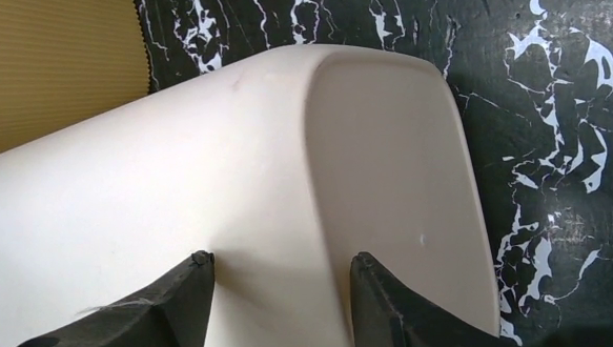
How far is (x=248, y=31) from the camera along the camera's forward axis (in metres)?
0.365

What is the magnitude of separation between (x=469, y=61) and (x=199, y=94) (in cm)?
17.6

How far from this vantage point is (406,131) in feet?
0.601

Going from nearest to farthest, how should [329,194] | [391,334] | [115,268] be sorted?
[391,334], [329,194], [115,268]

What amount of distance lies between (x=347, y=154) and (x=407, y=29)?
17.2 centimetres

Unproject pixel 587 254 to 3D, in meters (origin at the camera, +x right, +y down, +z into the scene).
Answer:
(0.156, 0.045, 0.250)

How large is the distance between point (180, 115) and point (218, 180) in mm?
32

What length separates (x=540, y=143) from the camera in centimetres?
25.7

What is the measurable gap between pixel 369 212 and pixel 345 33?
19.7 cm

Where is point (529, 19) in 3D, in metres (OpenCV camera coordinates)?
(0.121, -0.083, 0.253)

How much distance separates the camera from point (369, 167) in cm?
15.9

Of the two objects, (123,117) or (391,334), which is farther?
(123,117)

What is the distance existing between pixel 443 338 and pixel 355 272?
0.048 meters

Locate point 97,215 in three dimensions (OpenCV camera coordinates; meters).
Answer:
(-0.087, 0.017, 0.186)

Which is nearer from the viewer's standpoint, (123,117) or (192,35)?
(123,117)

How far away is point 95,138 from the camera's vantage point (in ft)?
0.645

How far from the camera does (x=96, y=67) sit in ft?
1.292

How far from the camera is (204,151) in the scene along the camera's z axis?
154mm

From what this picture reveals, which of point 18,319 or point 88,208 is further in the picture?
point 18,319

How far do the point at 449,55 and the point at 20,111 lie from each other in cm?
31.5

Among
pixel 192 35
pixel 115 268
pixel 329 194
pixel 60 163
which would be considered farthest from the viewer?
pixel 192 35

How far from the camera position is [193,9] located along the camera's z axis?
0.396 meters

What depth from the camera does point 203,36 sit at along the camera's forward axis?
39.4 cm
